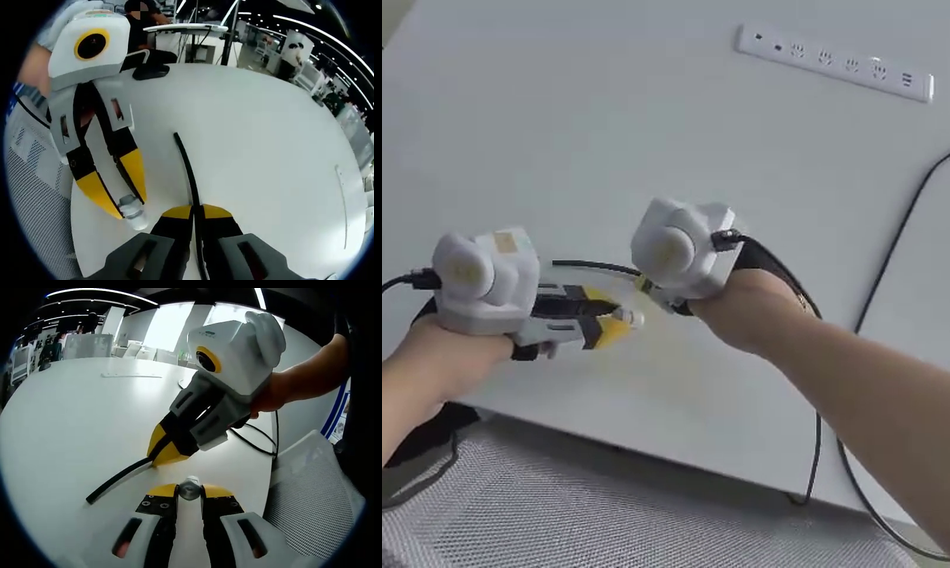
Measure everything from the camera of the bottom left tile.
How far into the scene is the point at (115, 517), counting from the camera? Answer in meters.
0.084 m
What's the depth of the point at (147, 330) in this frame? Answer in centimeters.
359.7 cm
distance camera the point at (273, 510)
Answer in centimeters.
16.0 cm
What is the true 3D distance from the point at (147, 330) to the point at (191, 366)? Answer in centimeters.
333.6 cm
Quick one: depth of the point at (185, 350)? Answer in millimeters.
2852 mm
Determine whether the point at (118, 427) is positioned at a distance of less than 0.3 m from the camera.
yes
